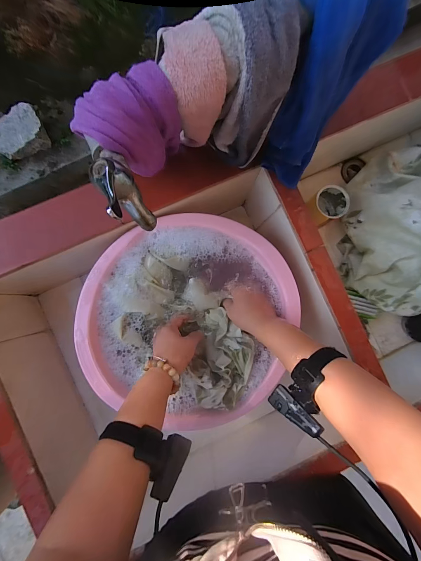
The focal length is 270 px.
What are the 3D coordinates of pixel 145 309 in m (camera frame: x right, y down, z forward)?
(-0.110, 0.049, 0.457)

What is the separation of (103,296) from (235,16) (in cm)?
38.3

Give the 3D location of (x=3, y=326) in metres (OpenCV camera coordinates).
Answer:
(-0.353, 0.078, 0.461)

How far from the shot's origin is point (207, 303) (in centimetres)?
47.6

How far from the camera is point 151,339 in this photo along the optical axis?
1.501 feet

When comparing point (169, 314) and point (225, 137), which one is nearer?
point (225, 137)

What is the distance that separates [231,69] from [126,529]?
0.444 meters

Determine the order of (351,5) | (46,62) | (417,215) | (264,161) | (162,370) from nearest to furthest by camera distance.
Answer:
1. (351,5)
2. (162,370)
3. (264,161)
4. (417,215)
5. (46,62)

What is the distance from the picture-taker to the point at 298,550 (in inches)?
5.66

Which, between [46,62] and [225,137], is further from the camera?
[46,62]

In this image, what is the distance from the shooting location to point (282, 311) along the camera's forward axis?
456mm

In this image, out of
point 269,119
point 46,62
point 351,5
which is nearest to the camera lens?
point 351,5

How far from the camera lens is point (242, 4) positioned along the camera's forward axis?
0.220 m

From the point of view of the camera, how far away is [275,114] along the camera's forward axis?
0.321 meters

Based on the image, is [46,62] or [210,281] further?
[46,62]

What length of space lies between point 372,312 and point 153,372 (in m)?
0.479

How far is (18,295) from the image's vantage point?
1.739 feet

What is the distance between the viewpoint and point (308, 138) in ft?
1.205

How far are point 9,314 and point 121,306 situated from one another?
22.1cm

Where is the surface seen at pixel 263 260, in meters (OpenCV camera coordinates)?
(0.090, -0.035, 0.459)

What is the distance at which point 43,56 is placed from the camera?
48.20 inches

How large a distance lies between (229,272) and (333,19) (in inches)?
12.96

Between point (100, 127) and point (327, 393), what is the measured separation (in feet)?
1.156
